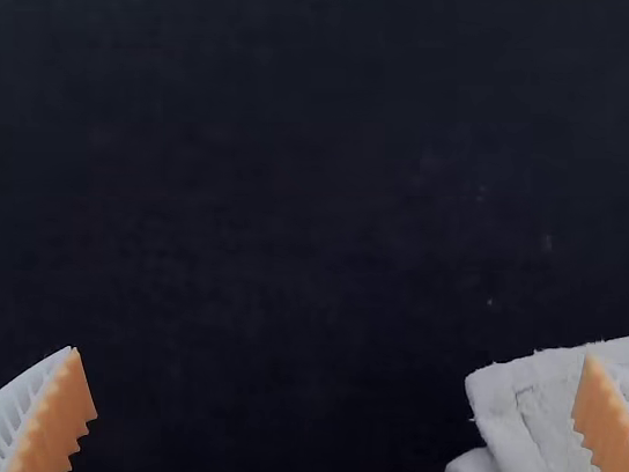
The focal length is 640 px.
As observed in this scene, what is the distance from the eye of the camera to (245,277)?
232 millimetres

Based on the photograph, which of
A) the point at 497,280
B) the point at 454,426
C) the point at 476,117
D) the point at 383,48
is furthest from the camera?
the point at 383,48

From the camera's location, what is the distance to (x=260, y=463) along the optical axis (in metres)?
0.20

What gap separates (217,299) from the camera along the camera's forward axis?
0.748ft

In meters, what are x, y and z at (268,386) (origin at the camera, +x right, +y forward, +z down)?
(-0.016, 0.210, 0.050)

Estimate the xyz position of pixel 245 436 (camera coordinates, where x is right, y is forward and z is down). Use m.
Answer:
(-0.023, 0.201, 0.066)

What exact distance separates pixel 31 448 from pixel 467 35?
27.5 centimetres

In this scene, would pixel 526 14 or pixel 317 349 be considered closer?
pixel 317 349

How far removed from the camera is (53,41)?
1.048 feet

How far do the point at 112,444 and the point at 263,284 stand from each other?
81 millimetres

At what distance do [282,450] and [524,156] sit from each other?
0.15 m

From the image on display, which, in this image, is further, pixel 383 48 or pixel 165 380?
pixel 383 48

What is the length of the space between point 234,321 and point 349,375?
0.149 feet

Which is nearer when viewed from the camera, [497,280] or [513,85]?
[497,280]

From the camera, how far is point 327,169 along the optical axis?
256mm

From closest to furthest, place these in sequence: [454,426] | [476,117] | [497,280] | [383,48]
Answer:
[454,426] < [497,280] < [476,117] < [383,48]

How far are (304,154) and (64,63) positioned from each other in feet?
0.50

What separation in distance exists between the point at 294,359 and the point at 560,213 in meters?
0.12

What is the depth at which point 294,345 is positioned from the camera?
21.7 centimetres

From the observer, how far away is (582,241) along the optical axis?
0.23 m

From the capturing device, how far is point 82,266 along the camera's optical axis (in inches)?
9.38

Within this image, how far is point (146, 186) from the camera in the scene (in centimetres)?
25.7

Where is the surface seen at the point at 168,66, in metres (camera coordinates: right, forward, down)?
(-0.072, 0.296, -0.084)
